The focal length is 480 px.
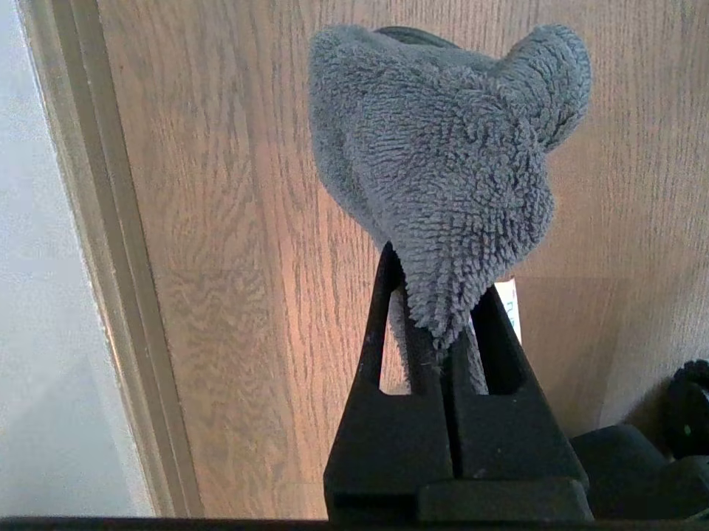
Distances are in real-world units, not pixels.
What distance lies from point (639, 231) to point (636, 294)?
7.0cm

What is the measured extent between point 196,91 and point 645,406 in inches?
22.95

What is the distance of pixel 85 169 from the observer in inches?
16.70

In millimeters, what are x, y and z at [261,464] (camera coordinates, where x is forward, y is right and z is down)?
(600, -114, 249)

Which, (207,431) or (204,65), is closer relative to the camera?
(204,65)

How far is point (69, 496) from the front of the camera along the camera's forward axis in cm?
44.2

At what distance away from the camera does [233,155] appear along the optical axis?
45.5 cm

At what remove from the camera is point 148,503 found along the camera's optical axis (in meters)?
0.54

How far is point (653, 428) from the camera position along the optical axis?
1.774 ft

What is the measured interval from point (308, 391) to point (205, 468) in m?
0.18

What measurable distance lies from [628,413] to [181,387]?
1.710ft

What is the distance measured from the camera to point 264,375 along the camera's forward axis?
54.7 centimetres

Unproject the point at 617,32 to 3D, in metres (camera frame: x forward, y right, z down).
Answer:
(0.394, 0.224, -0.199)

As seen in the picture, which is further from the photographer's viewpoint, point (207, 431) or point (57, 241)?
point (207, 431)

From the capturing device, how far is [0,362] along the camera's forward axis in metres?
0.37

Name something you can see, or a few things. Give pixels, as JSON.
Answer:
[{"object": "cloth", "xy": [442, 162]}]

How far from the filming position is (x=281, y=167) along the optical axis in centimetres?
45.7

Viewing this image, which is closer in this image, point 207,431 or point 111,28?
point 111,28
